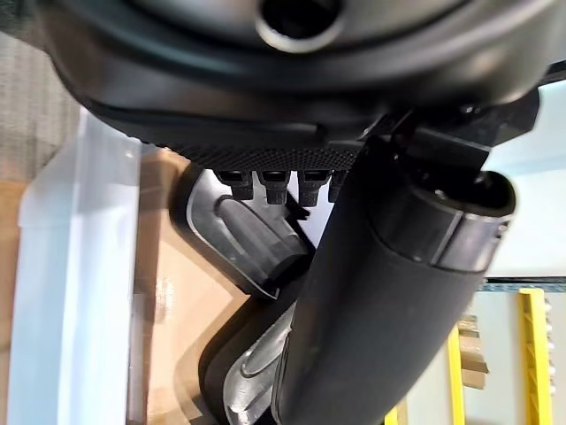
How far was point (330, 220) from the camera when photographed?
68 mm

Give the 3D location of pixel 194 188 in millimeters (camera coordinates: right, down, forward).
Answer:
(-104, -36, 265)

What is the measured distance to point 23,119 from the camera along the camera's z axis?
18.99 inches

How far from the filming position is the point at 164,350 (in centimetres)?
24.9

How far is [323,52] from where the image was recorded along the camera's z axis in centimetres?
4.3

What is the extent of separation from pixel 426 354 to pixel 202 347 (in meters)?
0.265

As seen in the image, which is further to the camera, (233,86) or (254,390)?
(254,390)

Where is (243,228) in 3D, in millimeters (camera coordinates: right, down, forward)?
(-63, 5, 304)

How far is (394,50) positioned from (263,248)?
297 mm

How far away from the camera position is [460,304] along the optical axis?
61 mm

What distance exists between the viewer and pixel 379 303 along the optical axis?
0.061 metres

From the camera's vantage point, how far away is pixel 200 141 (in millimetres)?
66

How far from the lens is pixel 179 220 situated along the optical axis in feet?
0.870

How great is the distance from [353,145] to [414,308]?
0.040 metres

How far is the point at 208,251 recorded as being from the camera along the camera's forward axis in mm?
276

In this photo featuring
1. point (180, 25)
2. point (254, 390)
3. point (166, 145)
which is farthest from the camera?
point (254, 390)

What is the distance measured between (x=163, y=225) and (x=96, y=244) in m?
0.104

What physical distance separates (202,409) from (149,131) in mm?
295

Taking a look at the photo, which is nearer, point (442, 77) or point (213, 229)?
point (442, 77)

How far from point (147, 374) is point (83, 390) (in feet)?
0.306

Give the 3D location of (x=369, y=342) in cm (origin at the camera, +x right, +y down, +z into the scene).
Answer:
(1.8, 2.9, 6.7)

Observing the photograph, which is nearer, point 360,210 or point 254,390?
point 360,210

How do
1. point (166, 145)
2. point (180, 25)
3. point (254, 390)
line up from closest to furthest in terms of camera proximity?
1. point (180, 25)
2. point (166, 145)
3. point (254, 390)
